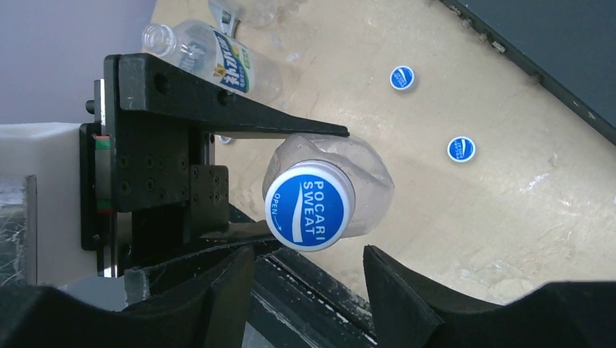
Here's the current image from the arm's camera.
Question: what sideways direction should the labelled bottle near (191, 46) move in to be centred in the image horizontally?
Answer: Right.

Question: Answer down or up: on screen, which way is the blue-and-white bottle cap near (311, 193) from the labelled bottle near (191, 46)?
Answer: Down.

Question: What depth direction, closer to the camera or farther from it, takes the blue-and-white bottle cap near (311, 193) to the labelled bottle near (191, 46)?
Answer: Farther.

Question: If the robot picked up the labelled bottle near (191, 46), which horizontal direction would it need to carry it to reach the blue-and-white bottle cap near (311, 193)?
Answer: Right.

